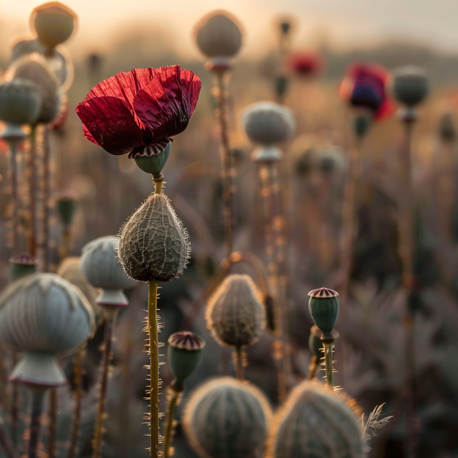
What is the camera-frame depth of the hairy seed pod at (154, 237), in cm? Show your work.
Opposite edges: (156, 193), (156, 281)
Physical size parallel to the image plane ≈ 3.3 cm
Size in pixels = 281 - 193 = 88 px
Focal length ≈ 2380 px
Distance = focal length * physical size / size in pixels = 2380 * 3.3 / 88 = 89.2 cm
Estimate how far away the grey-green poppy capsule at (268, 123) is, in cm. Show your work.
Opposite edges: (242, 123), (295, 123)
Physical size parallel to the image plane ≈ 3.2 cm
Size in pixels = 295 - 242 = 53 px
Distance = focal length * physical size / size in pixels = 2380 * 3.2 / 53 = 143.7 cm
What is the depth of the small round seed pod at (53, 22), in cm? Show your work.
Opposite edges: (37, 38), (74, 11)
Physical size parallel to the image plane ≈ 2.0 cm
Size in pixels = sqrt((74 - 37)^2 + (38 - 11)^2) = 46 px
Distance = focal length * physical size / size in pixels = 2380 * 2.0 / 46 = 103.5 cm
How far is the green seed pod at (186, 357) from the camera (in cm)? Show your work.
Opposite edges: (179, 331), (181, 390)
Physical size parallel to the image plane ≈ 2.3 cm
Size in pixels = sqrt((181 - 179)^2 + (390 - 331)^2) = 59 px
Distance = focal length * physical size / size in pixels = 2380 * 2.3 / 59 = 92.8 cm
